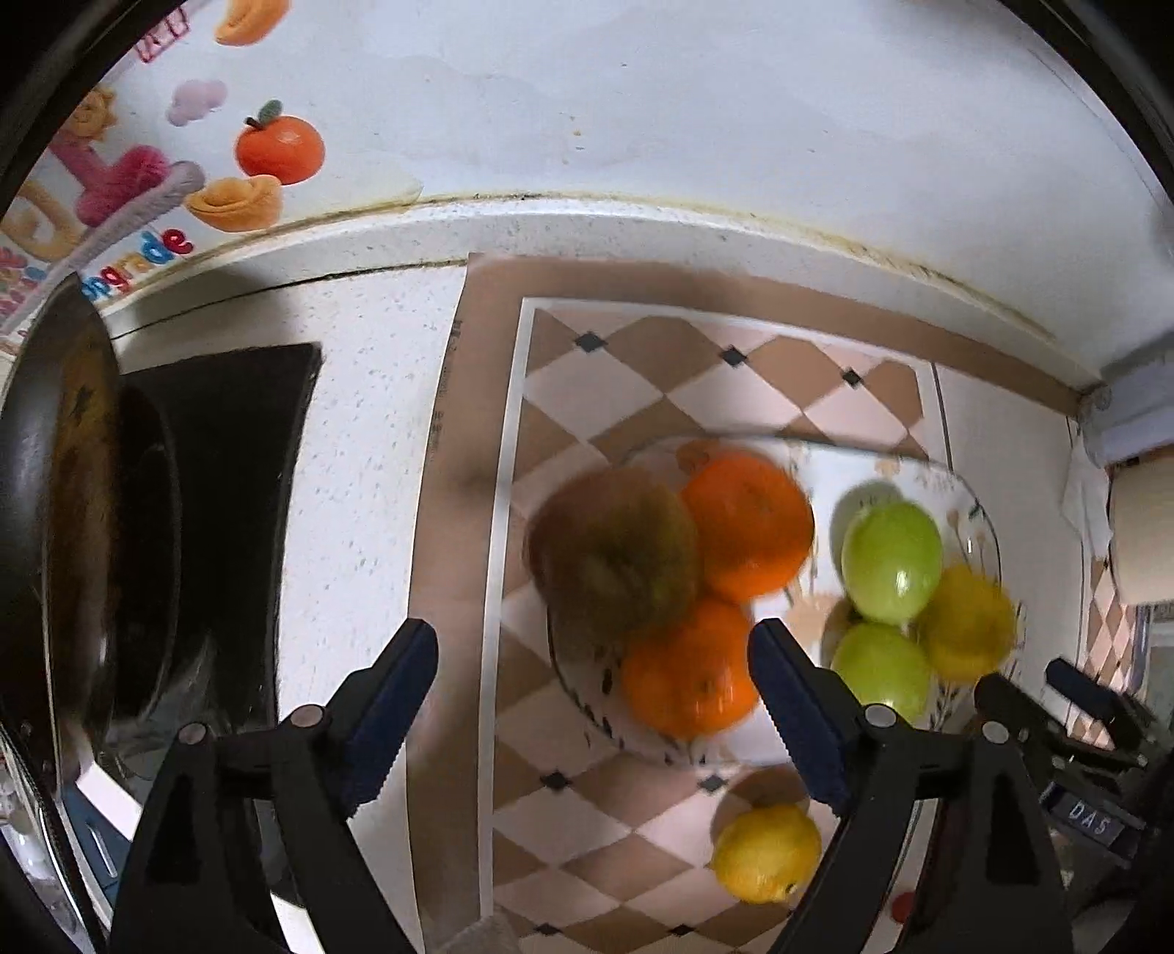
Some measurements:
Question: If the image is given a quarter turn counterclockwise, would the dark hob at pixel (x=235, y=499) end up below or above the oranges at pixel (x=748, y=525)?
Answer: below

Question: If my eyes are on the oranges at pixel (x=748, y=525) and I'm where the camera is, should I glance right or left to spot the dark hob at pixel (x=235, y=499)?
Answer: left

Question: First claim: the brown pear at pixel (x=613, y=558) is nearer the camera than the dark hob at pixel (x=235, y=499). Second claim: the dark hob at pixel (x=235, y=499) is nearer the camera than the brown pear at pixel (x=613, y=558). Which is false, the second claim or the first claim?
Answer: the second claim

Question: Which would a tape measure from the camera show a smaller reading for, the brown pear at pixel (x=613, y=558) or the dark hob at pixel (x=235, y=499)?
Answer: the brown pear

